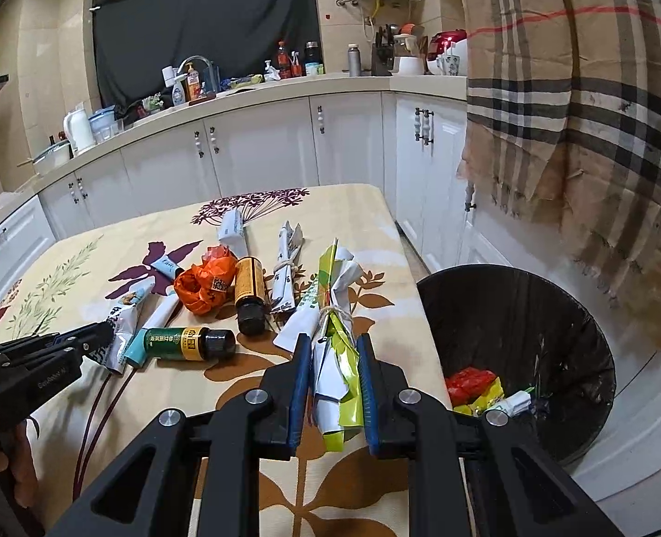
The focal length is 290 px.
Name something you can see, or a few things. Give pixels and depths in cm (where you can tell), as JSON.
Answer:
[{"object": "sachet", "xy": [125, 316], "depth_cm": 19.9}, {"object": "black trash bin", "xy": [565, 325], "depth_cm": 27.4}, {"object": "plaid cloth", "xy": [587, 112]}]

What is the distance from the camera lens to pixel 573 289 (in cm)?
36.1

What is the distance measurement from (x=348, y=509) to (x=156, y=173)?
1.349 m

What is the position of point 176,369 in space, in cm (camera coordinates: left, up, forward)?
(11.1, -7.3, 17.6)

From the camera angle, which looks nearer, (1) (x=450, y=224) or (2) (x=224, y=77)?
(1) (x=450, y=224)

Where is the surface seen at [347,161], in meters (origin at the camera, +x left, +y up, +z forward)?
(-0.072, 0.460, 1.171)

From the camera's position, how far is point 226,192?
117.5 centimetres

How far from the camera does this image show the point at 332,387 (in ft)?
0.304

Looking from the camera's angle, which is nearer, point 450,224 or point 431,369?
point 431,369

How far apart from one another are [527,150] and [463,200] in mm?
358

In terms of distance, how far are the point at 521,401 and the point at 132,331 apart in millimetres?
438

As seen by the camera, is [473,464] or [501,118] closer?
[473,464]

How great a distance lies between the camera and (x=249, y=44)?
4.040ft

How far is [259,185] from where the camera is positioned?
3.864 feet

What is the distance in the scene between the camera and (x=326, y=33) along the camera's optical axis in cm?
121.6

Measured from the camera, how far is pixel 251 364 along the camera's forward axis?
0.176 meters

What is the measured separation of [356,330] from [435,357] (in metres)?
0.057

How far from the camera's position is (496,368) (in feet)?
1.091
